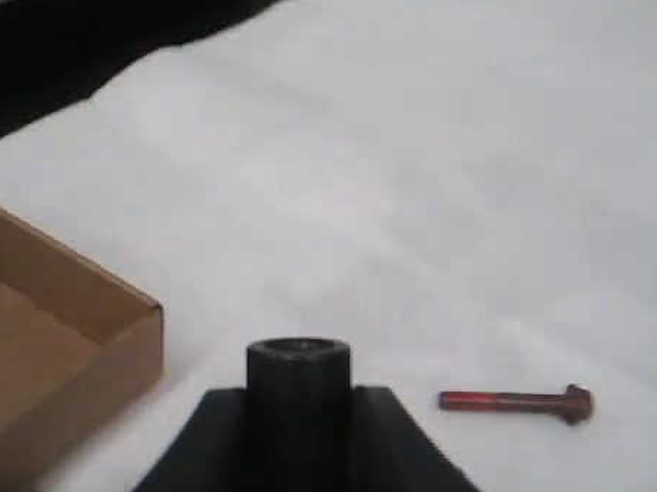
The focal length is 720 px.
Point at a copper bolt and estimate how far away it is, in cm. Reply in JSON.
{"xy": [573, 406], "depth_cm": 36.4}
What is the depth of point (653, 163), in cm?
62.4
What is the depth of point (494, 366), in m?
0.40
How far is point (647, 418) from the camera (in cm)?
38.8
